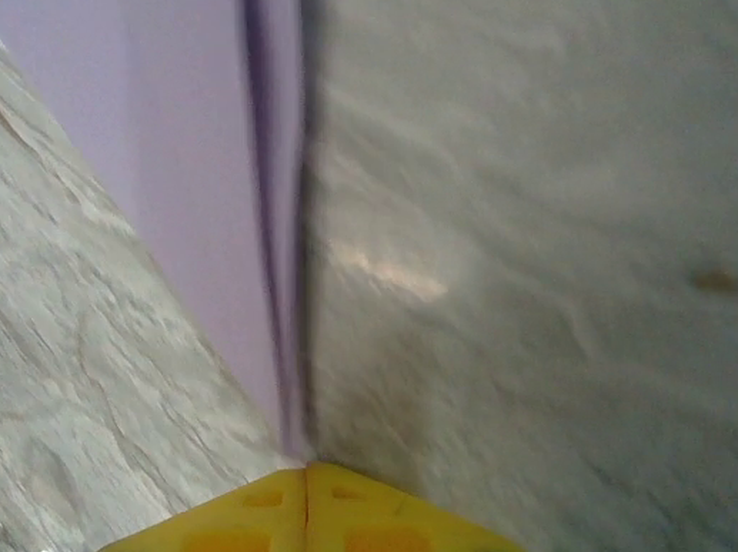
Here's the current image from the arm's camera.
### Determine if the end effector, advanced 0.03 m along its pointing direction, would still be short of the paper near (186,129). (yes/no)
No.

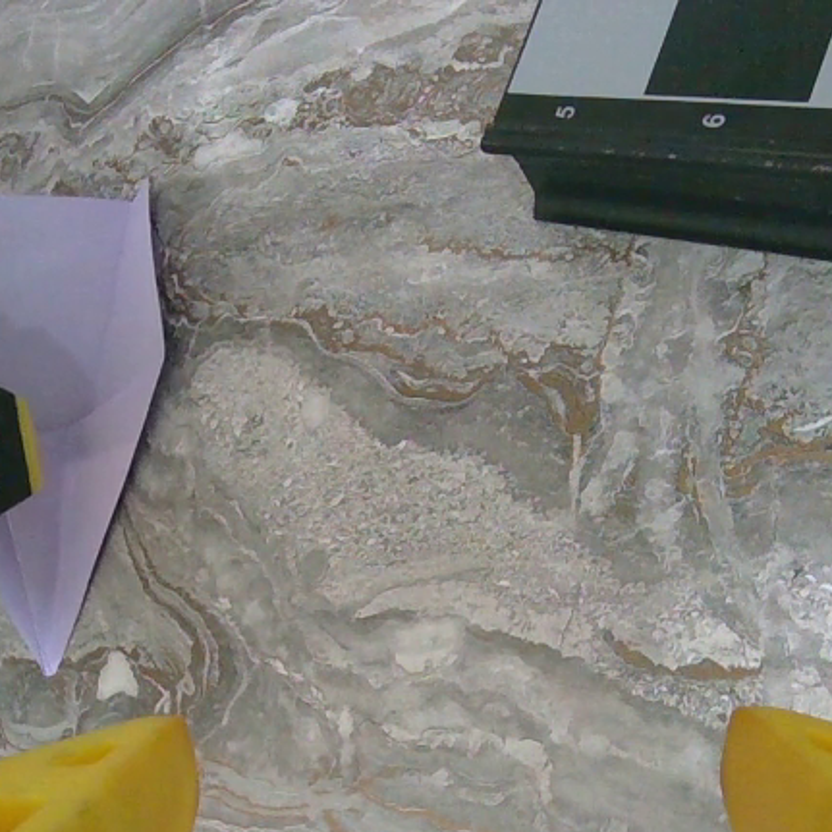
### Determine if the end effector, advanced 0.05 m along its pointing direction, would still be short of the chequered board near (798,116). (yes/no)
Yes.

